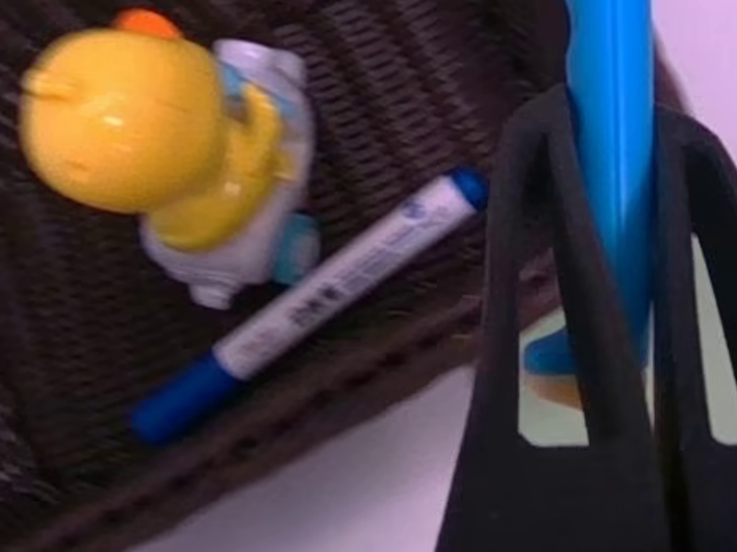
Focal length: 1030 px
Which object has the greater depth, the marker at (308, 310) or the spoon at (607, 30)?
That's the marker.
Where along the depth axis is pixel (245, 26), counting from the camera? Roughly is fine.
402 millimeters, roughly.
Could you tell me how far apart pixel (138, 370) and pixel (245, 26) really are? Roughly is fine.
roughly 136 millimeters
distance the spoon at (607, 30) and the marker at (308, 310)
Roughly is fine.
They're about 268 millimeters apart.
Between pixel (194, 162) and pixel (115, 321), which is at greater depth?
Pixel (115, 321) lies farther out.
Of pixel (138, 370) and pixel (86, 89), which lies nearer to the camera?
I'd say pixel (86, 89).
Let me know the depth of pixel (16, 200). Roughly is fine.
Its depth is about 445 millimeters.
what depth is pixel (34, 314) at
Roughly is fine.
Estimated at 429 millimeters.
